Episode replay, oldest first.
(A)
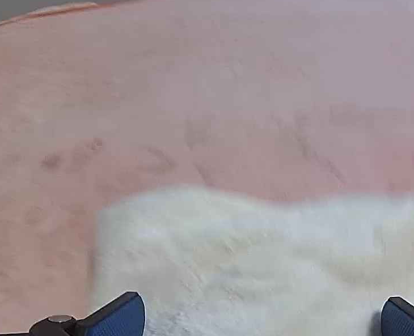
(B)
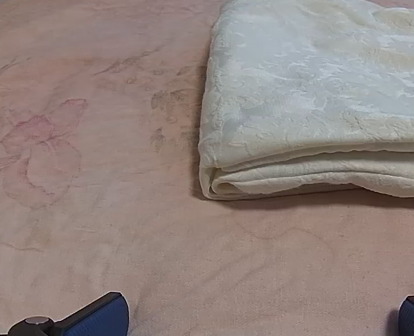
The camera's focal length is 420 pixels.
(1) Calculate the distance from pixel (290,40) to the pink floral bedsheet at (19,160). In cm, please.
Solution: About 16.9 centimeters
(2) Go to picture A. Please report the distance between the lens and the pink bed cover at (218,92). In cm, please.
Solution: About 34.8 centimeters
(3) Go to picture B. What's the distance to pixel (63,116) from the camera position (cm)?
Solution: About 25.4 centimeters
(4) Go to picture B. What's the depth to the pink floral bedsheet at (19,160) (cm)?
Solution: About 21.9 centimeters
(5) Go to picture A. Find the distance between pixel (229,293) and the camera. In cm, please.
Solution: About 14.6 centimeters
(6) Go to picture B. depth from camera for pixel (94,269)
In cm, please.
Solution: About 15.6 centimeters
